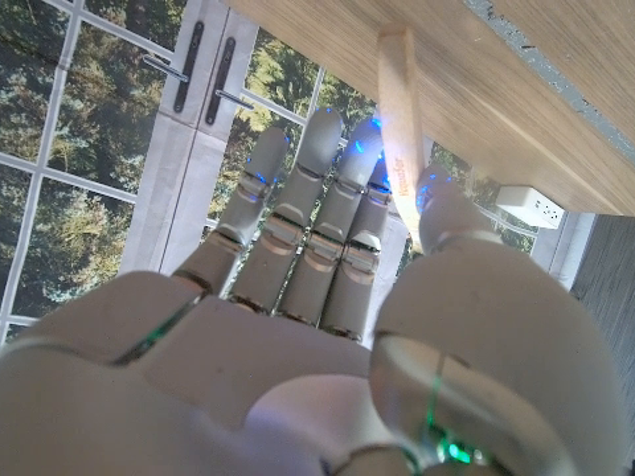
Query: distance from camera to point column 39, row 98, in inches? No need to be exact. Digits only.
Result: 16
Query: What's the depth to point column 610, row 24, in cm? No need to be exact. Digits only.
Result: 26
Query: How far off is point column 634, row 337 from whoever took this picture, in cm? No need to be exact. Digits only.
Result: 130
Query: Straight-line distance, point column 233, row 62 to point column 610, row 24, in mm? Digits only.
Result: 441
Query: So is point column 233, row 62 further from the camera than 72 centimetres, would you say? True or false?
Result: false
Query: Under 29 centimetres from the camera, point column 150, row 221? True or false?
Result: false
